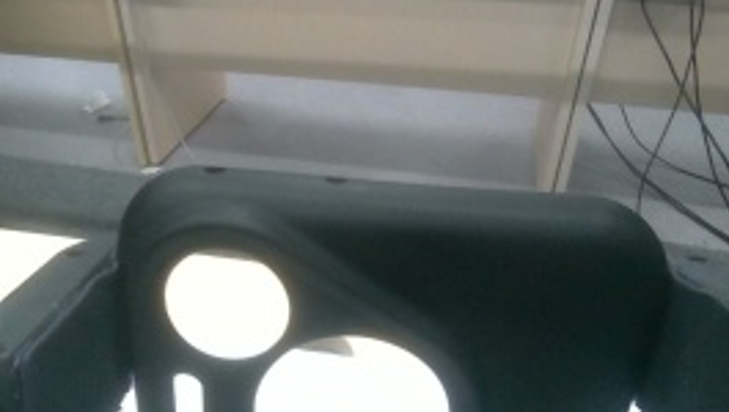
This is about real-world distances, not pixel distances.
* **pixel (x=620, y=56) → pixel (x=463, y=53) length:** 0.36 m
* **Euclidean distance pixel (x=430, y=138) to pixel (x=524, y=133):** 0.32 m
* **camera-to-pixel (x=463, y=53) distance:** 1.52 m
